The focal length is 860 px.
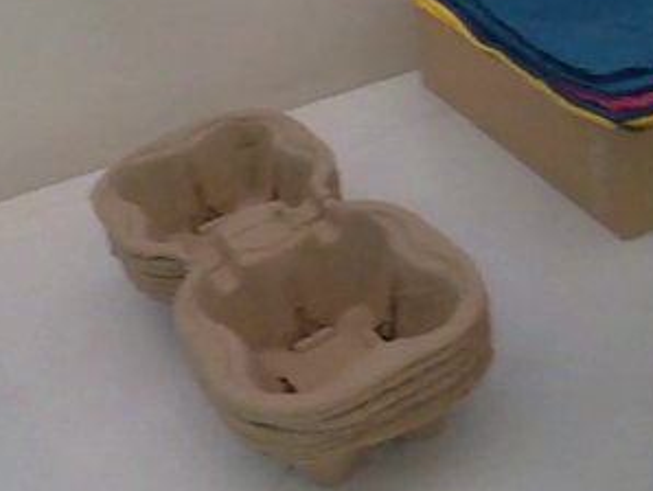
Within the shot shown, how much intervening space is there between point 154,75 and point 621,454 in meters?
0.39

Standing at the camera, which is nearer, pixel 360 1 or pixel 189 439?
pixel 189 439

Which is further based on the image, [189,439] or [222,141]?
[222,141]

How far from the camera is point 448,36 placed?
0.52m

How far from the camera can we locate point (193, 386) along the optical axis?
390 millimetres

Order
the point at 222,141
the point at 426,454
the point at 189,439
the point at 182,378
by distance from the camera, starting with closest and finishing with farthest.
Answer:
1. the point at 426,454
2. the point at 189,439
3. the point at 182,378
4. the point at 222,141

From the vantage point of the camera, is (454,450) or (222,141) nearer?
(454,450)

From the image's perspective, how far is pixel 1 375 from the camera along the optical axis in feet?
1.37

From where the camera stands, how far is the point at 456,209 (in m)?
0.47

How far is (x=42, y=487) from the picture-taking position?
13.95 inches

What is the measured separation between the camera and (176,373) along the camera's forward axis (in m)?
0.40

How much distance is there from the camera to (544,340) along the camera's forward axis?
379mm

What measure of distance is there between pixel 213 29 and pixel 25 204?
0.17 metres

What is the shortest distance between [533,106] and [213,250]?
7.47 inches

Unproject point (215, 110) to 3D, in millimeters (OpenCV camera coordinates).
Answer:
(-77, -92, 605)

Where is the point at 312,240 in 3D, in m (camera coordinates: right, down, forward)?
(-0.006, -0.002, 0.357)

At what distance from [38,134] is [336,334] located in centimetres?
31.4

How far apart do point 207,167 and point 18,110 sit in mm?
196

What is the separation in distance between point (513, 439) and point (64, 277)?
0.27 metres

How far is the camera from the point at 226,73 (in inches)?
23.35

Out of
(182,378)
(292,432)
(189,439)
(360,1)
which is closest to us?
(292,432)

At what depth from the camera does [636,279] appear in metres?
0.40

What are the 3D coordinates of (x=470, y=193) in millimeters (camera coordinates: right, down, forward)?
(75, -26, 474)
